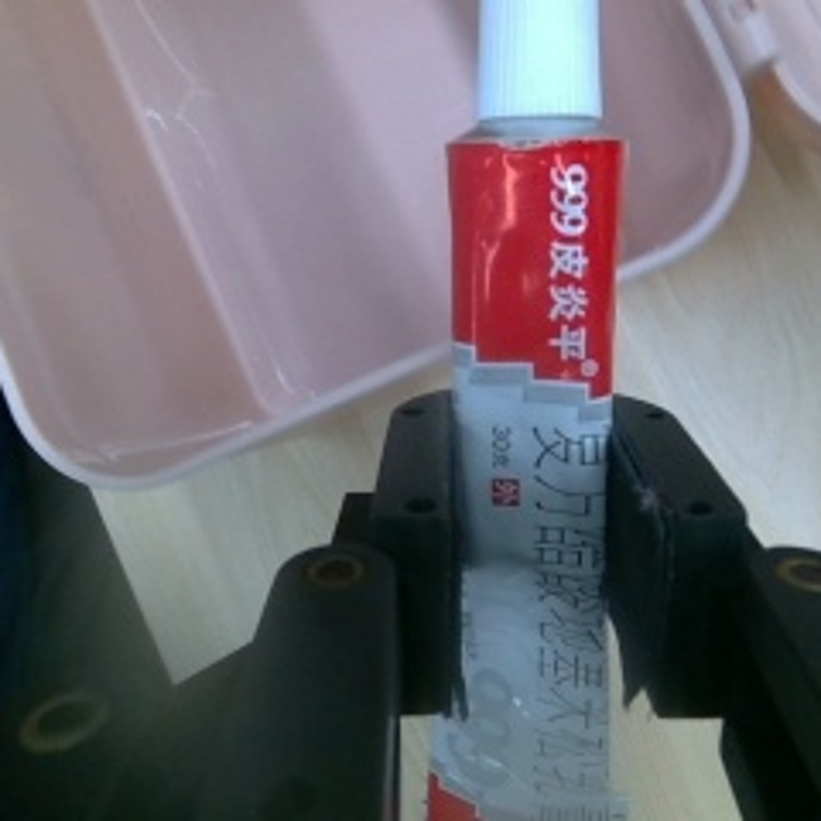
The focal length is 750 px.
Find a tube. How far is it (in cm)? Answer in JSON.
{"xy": [535, 162], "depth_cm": 8.2}
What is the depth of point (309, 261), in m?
0.27
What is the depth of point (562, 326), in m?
0.09
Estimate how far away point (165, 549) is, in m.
0.28
